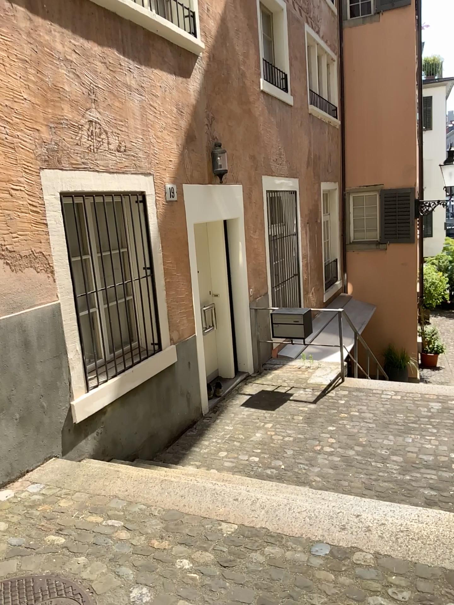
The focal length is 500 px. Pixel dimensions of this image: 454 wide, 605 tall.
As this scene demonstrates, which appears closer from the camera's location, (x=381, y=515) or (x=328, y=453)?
(x=381, y=515)

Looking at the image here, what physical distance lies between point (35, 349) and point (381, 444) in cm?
302

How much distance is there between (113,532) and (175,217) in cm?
301

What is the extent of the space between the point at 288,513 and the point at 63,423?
1.73m

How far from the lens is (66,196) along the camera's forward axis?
11.9 feet

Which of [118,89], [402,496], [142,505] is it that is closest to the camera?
[142,505]

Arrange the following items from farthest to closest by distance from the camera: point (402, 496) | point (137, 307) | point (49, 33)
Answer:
point (137, 307)
point (402, 496)
point (49, 33)

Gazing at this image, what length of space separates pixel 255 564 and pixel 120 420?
2.12m

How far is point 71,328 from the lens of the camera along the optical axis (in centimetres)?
350

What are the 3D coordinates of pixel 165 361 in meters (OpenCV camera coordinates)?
(-0.57, 0.56, 4.59)

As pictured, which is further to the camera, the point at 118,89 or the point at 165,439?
the point at 165,439

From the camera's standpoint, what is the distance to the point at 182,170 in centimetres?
489

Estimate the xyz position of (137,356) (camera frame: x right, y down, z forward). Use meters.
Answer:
(-0.82, 0.51, 4.53)

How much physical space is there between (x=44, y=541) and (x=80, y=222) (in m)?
2.29

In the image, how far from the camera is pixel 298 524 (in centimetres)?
244

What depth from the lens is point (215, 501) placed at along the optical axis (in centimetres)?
266

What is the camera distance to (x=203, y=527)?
2465mm

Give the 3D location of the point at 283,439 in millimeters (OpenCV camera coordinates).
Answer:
(518, 1288, 4664)

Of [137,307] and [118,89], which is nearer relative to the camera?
[118,89]

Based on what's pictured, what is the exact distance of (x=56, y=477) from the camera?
3.05 metres

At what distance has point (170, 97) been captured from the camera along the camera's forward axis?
472cm

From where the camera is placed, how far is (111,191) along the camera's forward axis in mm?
4129

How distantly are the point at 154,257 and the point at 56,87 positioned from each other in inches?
67.0
